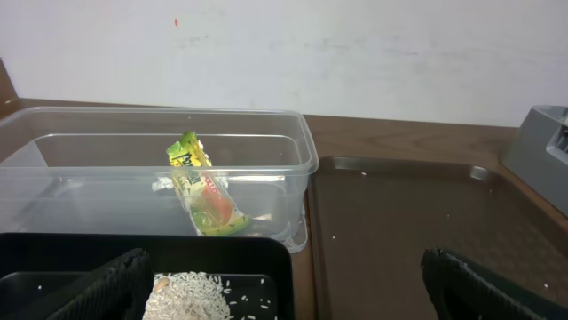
Input: Is the dark brown serving tray located at (395, 207) found on the right side of the jaws from the camera's view? Reply YES or NO.
Output: YES
Input: Give me the side offset to the black tray located at (46, 259), measured from the fingertips.
Output: left: 21.6 cm
Input: Range to the black tray located at (46, 259)?
Output: roughly 25.7 cm
